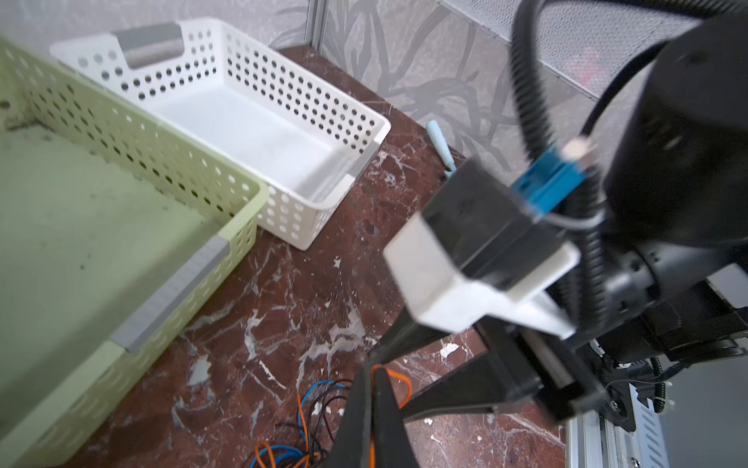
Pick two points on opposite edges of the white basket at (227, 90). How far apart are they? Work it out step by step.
Real size ≈ 30.1 cm
Edge pixels: (126, 31), (348, 190)
Apparent size = √((348 - 126)² + (190 - 31)²) = 273 px
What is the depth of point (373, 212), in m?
0.38
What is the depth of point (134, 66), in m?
0.30
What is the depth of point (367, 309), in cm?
29.3
